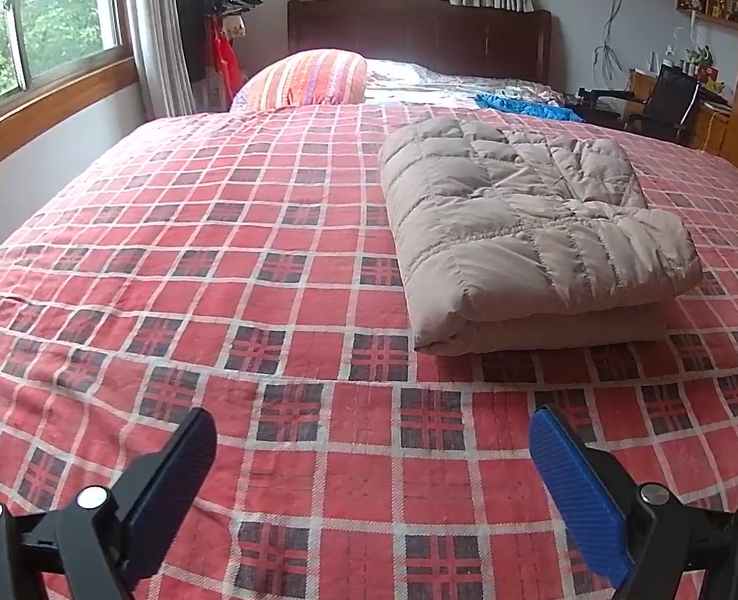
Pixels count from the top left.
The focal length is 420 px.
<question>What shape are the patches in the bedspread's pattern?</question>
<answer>Squares and rectangles</answer>
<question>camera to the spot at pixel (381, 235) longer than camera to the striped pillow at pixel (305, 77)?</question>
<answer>no</answer>
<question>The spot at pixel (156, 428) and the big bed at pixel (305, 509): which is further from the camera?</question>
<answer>spot at pixel (156, 428)</answer>
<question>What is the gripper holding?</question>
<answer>The gripper isn't holding anything.</answer>
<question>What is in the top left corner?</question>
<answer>A window</answer>
